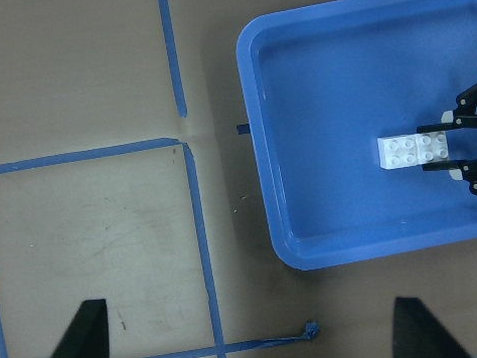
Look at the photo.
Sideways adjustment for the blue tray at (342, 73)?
Around 0.121 m right.
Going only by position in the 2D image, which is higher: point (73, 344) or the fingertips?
In the 2D image, the fingertips appear higher than point (73, 344).
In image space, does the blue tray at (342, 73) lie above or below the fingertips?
In the frame, the blue tray at (342, 73) is above the fingertips.
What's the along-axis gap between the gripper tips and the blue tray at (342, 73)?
Roughly 0.357 m.
